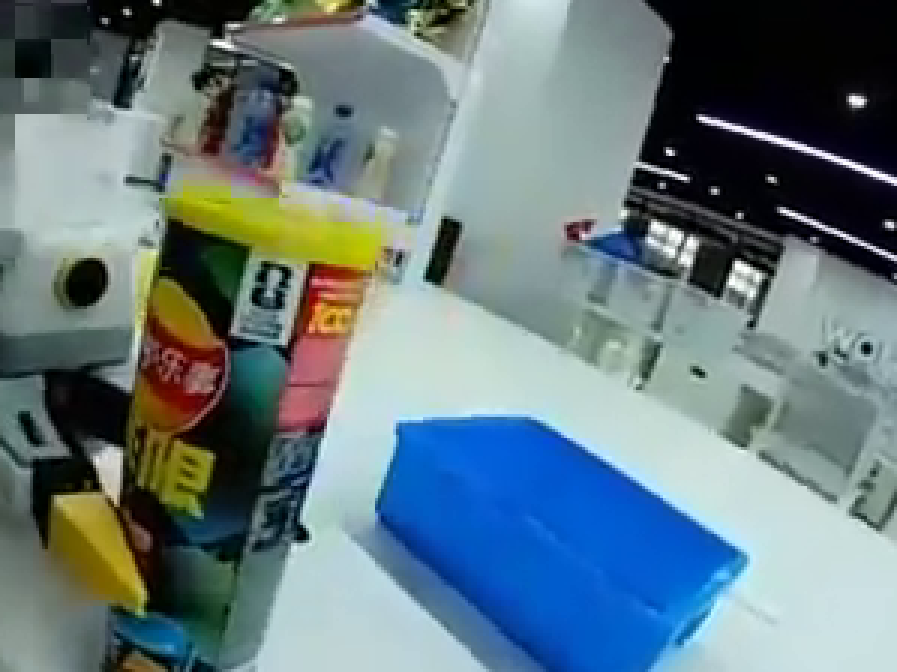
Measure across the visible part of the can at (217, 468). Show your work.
Actual size ≈ 5.7 cm
Opposite edges: (128, 445), (303, 490)
Size in pixels = sqrt((303 - 128)^2 + (490 - 445)^2) = 181 px
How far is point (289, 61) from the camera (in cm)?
155.9
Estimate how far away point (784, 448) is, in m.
2.026
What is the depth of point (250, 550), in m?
0.197
